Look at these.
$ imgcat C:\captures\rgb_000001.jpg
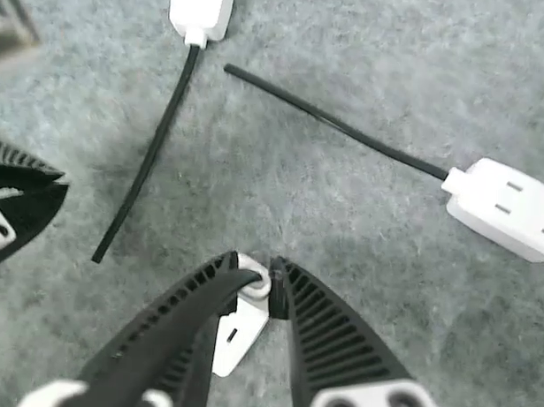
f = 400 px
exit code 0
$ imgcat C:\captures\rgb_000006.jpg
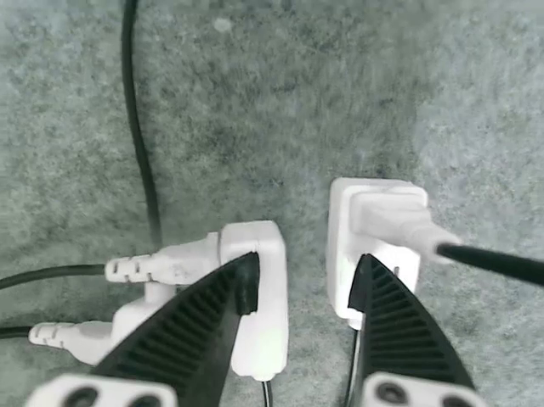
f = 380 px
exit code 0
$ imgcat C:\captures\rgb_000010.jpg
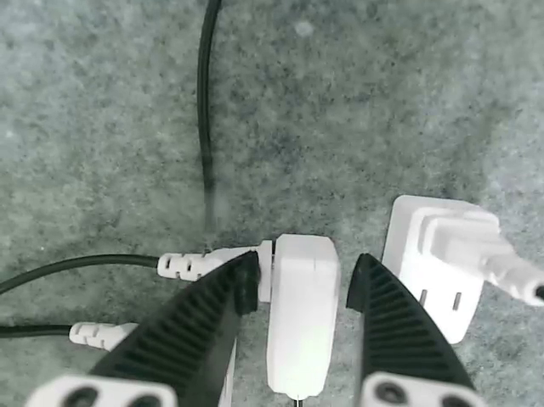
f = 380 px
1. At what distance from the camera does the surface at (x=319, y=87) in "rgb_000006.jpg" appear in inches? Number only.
5.1
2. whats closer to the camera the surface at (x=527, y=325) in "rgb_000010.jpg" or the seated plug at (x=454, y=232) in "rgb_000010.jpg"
seated plug at (x=454, y=232) in "rgb_000010.jpg"
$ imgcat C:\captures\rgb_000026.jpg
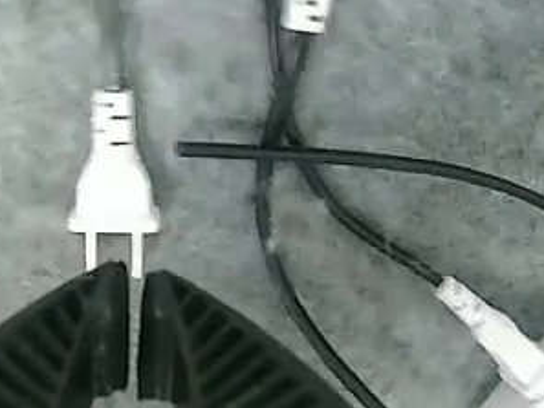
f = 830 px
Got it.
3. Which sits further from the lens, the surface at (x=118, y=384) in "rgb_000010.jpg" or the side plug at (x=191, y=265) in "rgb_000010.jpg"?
side plug at (x=191, y=265) in "rgb_000010.jpg"
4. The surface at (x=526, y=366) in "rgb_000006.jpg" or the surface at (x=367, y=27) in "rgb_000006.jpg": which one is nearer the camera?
surface at (x=367, y=27) in "rgb_000006.jpg"
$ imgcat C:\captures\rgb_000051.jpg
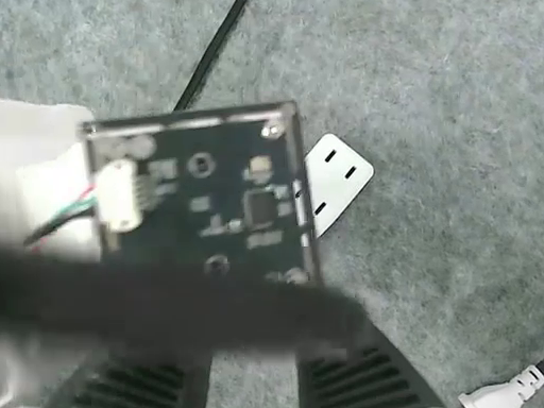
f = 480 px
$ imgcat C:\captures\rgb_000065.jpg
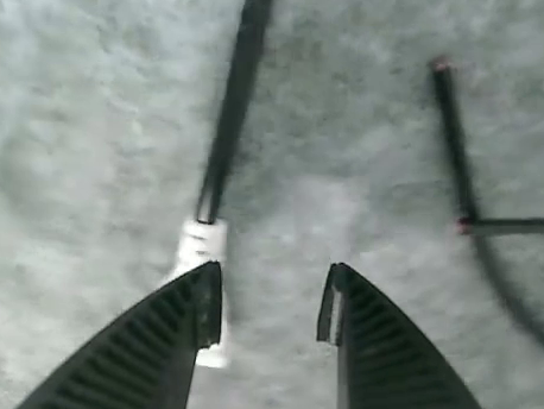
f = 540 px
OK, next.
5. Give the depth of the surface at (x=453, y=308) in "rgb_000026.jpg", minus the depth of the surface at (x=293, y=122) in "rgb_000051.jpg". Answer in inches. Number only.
6.2
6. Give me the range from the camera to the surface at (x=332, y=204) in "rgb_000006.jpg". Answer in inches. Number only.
5.4
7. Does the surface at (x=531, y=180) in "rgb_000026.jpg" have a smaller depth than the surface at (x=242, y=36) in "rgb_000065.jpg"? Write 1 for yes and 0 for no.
0
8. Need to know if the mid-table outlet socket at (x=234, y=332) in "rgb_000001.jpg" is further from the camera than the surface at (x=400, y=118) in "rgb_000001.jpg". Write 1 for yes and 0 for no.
0
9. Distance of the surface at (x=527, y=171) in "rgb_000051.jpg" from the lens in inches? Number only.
9.7
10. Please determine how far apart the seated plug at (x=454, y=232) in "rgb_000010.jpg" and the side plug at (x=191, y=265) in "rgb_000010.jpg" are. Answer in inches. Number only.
3.3
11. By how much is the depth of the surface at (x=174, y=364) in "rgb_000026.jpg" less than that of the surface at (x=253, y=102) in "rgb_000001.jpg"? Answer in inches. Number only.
4.5
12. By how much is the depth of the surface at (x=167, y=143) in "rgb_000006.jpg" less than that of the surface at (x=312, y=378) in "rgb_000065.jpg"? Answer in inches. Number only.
1.2
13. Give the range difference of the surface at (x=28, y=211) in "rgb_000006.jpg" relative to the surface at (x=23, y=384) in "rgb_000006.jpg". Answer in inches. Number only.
-0.8
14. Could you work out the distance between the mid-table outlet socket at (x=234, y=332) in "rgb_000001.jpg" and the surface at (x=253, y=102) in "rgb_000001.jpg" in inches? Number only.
5.0
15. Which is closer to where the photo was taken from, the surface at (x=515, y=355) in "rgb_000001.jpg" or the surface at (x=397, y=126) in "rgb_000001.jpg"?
surface at (x=515, y=355) in "rgb_000001.jpg"
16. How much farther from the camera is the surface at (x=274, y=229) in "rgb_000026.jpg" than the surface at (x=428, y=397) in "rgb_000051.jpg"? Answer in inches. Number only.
6.3
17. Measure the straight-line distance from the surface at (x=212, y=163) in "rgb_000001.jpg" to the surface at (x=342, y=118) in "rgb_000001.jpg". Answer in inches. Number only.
3.0
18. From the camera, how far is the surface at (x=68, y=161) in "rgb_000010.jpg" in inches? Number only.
5.0
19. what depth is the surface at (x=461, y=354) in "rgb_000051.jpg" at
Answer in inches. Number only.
9.5
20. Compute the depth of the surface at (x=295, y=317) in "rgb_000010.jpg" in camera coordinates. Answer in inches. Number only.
5.0
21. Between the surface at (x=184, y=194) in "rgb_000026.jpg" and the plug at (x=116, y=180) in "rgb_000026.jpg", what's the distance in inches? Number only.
0.8
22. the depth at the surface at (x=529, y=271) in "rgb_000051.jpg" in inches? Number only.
9.6
